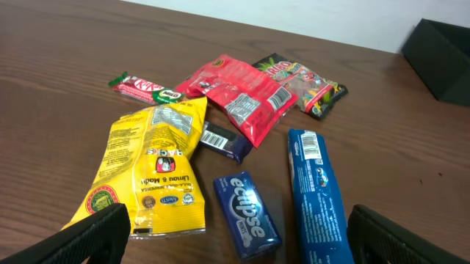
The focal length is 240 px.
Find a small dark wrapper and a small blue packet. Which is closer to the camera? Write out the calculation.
Small dark wrapper: at (221, 140), depth ~ 28.0 cm
Small blue packet: at (255, 235), depth ~ 20.4 cm
Depths: 20.4 < 28.0
Closer to the camera: small blue packet
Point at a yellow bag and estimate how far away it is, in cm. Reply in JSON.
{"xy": [144, 179], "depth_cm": 20.3}
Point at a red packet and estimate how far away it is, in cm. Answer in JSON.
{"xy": [253, 99], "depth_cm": 31.3}
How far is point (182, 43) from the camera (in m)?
0.461
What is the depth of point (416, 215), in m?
0.264
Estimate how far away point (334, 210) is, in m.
0.209
